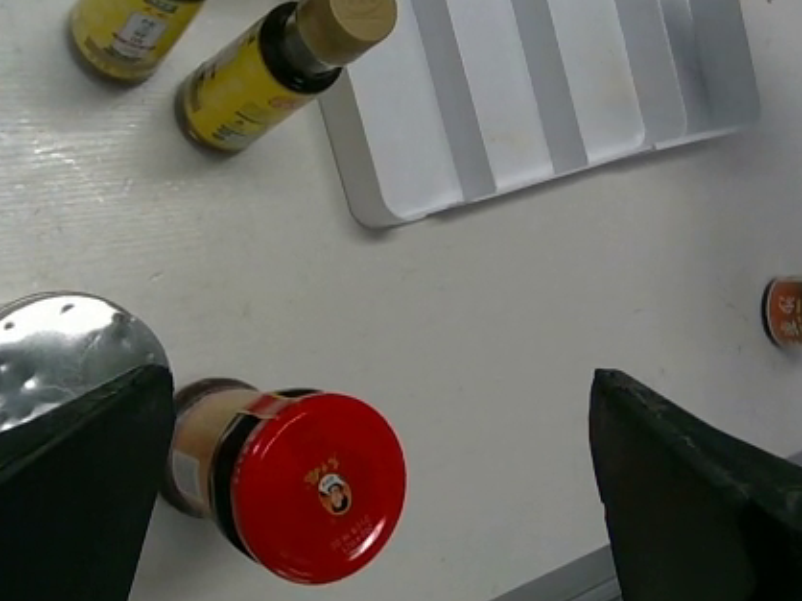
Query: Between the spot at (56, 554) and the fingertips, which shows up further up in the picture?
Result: The fingertips are further up in the picture.
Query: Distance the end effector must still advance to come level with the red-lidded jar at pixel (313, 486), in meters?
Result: 0.032 meters or so.
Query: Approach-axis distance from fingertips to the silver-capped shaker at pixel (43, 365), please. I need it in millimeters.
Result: Roughly 31 millimeters ahead of the tips.
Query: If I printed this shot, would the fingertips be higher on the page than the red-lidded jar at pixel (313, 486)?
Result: Yes.
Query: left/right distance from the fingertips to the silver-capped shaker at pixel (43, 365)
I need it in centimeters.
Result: 9.2 centimeters to the left, approximately.
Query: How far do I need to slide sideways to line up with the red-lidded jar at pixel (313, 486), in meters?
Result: Just about 0.026 meters to the left.
